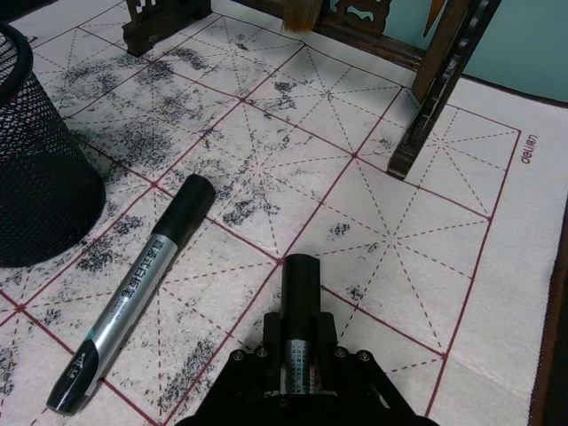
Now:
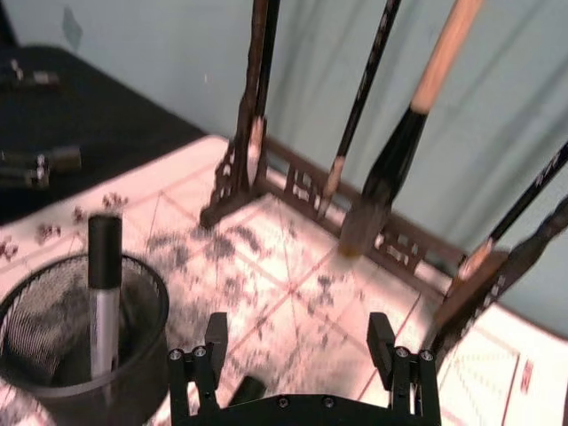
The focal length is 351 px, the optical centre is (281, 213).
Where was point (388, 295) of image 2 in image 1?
[361, 93]
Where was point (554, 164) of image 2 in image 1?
out of view
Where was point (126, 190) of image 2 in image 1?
[32, 28]
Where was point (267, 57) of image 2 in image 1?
out of view
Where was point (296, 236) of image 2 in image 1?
[247, 49]
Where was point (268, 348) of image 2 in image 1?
[218, 155]
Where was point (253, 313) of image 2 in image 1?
[197, 126]
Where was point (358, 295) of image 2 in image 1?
[326, 96]
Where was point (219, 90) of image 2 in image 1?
out of view
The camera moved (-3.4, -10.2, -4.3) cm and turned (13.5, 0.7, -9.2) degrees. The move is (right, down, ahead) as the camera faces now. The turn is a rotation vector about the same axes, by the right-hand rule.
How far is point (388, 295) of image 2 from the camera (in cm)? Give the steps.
Match in image 1: (361, 93)
Lens distortion: small
With the camera's turn undone = (361, 93) rotated by (-13.5, -0.7, 9.2) degrees = (364, 193)
Shift in y = 193 − 295 = -102 px
Pixels from centre = 193 − 213 = -20 px
Depth = (focal length × move down − pixels from centre × move ahead) ÷ shift = (351 × (-10.2) − (-20) × (-4.3)) ÷ (-102) = (-3580.2 − 86) ÷ (-102) = -3666.2 ÷ (-102) = 35.9 cm
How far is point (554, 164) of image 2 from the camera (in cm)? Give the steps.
Match in image 1: out of view, so can't triangulate
Estimated depth ≈ 18.5 cm
